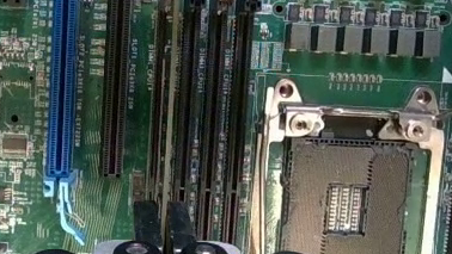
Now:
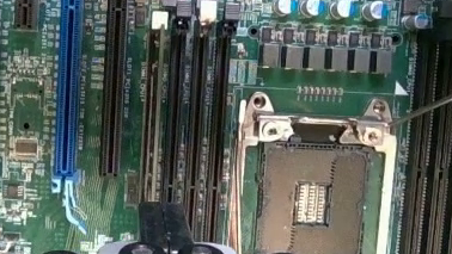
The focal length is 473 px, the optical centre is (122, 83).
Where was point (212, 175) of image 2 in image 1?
[230, 176]
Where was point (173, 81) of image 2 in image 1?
[187, 66]
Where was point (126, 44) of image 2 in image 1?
[130, 23]
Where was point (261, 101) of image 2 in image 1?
[287, 90]
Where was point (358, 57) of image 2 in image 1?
[401, 39]
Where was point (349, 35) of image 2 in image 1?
[390, 13]
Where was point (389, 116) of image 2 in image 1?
[435, 107]
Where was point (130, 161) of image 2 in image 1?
[136, 160]
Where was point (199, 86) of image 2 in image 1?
[215, 72]
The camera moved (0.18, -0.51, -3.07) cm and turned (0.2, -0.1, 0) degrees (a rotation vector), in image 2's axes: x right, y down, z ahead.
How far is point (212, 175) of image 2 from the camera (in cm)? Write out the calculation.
In image 1: (230, 176)
Lens distortion: small
With the camera's turn undone = (230, 176) rotated by (-0.2, 0.1, 0) degrees = (231, 178)
Parallax in x = 231 - 212 = 19 px
Pixels from centre = 231 - 122 = 109 px
Depth = (focal length * move right - pixels from centre * move ahead) / parallax = (473 * 0.18 - 109 * (-3.07)) / 19 = (85.14 - (-334.63)) / 19 = 419.77 / 19 = 22.1 cm
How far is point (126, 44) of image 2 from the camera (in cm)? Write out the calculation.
In image 1: (130, 23)
Lens distortion: small
With the camera's turn undone = (130, 23) rotated by (-0.2, 0.1, 0) degrees = (131, 25)
Parallax in y = 25 - 44 = -19 px
Pixels from centre = 25 - 83 = -58 px
Depth = (focal length * move down - pixels from centre * move ahead) / parallax = (473 * (-0.51) - (-58) * (-3.07)) / (-19) = (-241.23 - 178.06) / (-19) = -419.29 / (-19) = 22.1 cm
